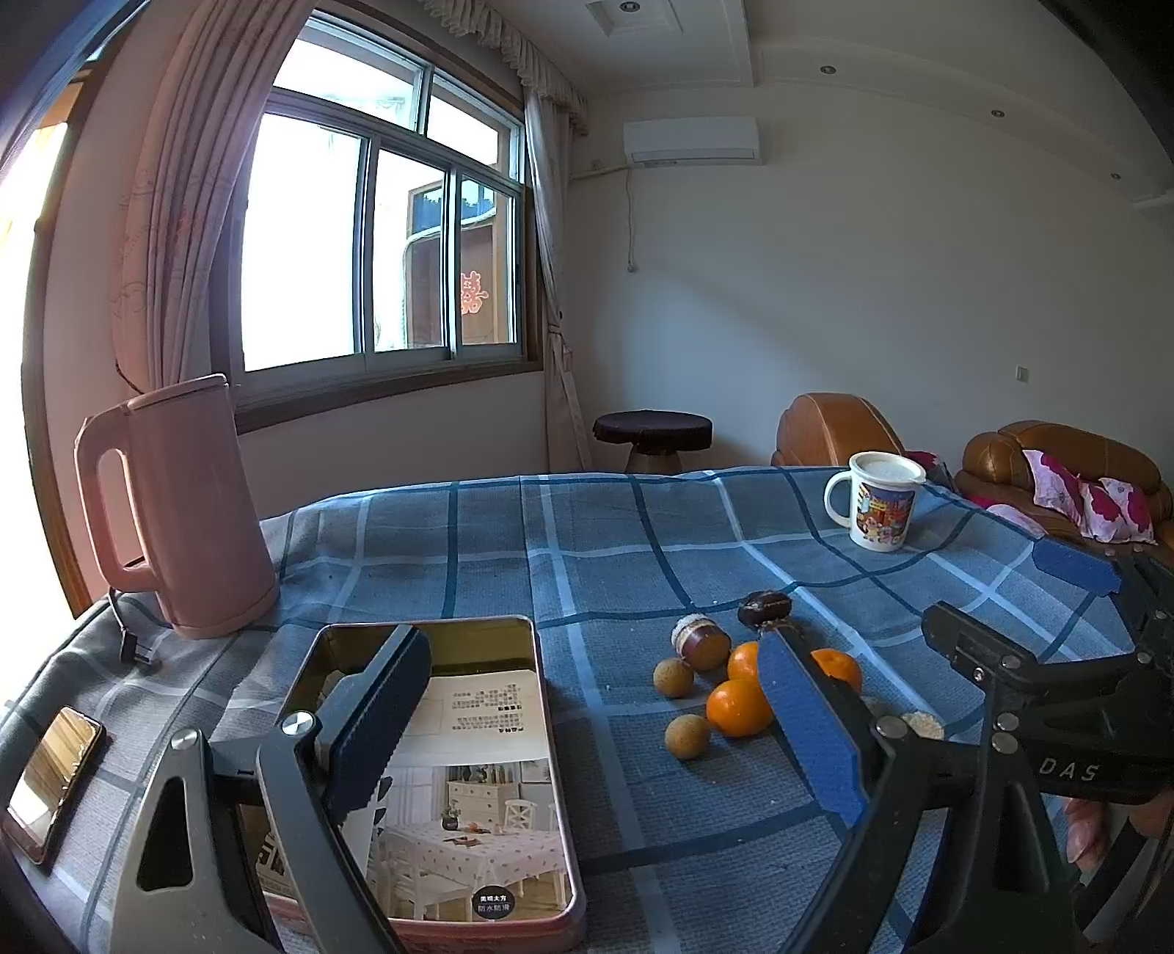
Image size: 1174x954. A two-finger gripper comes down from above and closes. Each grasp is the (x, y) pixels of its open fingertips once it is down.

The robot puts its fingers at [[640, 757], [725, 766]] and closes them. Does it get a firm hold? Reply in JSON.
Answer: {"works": false, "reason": "slips"}

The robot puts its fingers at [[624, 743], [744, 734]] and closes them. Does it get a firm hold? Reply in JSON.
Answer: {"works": true}

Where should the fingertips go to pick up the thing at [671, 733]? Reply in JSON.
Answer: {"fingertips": [[646, 738], [727, 749]]}

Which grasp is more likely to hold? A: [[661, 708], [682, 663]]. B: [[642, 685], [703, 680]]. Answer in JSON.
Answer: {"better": "B", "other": "blocked"}

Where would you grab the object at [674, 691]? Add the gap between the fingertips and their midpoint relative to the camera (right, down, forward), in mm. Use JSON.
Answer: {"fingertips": [[638, 684], [707, 682]], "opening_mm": 46, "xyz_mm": [54, 116, 275]}

